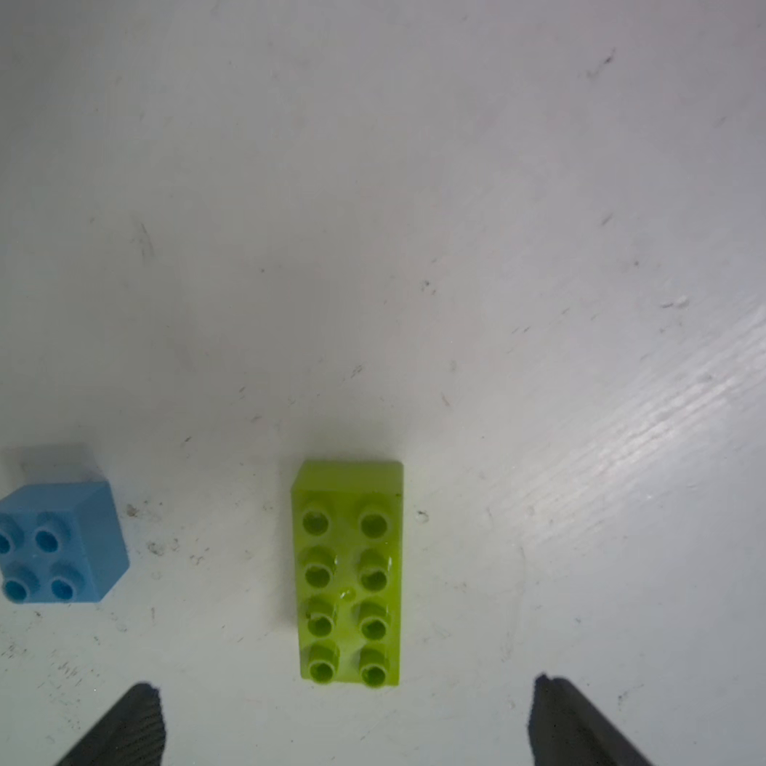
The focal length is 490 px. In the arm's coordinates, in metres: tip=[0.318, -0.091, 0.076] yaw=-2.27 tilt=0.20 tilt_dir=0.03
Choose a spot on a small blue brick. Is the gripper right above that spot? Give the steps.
Small blue brick: at (52, 540)
Where the gripper would land: (374, 572)
Error right in the image ~ -0.099 m
Error up in the image ~ 0.001 m
Image right, in the arm's axes = (cos(yaw), sin(yaw)) = (cos(-2.27), sin(-2.27)) = (-0.644, -0.765)
Image up, in the arm's axes = (-sin(yaw), cos(yaw)) = (0.765, -0.644)
Move = error right * image right + error up * image up = -0.099 * (-0.644, -0.765) + 0.001 * (0.765, -0.644) = (0.065, 0.075) m
New position = tip + move = (0.318, -0.091) + (0.065, 0.075) = (0.383, -0.016) m
Length of the move = sqrt(0.065**2 + 0.075**2) = 0.099 m
Lined up (within 0.02 m)? 0.099 >= 0.02, so no
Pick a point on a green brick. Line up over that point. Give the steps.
Green brick: at (348, 498)
Where the gripper would land: (374, 572)
Error right in the image ~ -0.008 m
Error up in the image ~ 0.019 m
Image right, in the arm's axes = (cos(yaw), sin(yaw)) = (cos(-2.27), sin(-2.27)) = (-0.644, -0.765)
Image up, in the arm's axes = (-sin(yaw), cos(yaw)) = (0.765, -0.644)
Move = error right * image right + error up * image up = -0.008 * (-0.644, -0.765) + 0.019 * (0.765, -0.644) = (0.020, -0.006) m
New position = tip + move = (0.318, -0.091) + (0.020, -0.006) = (0.338, -0.097) m
Length of the move = sqrt(0.020**2 + (-0.006)**2) = 0.021 m
Lined up before the move (within 0.02 m)? 0.021 >= 0.02, so no
